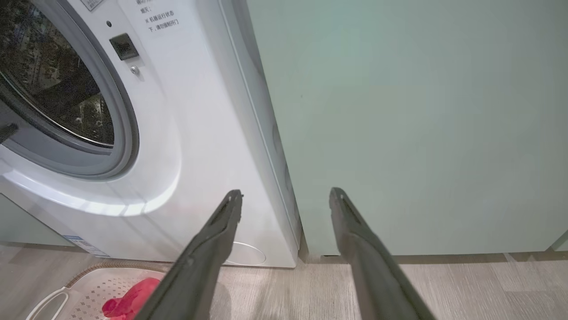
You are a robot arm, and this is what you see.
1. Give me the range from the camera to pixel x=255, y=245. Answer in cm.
About 42.2 centimeters.
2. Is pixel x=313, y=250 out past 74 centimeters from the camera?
No.
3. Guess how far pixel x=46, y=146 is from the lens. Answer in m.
About 0.369 meters.
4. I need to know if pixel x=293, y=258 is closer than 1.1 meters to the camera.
Yes.
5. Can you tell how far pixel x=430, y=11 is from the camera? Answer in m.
About 0.158 meters.
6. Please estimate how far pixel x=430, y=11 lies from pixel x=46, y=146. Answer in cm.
About 58.1 centimeters.
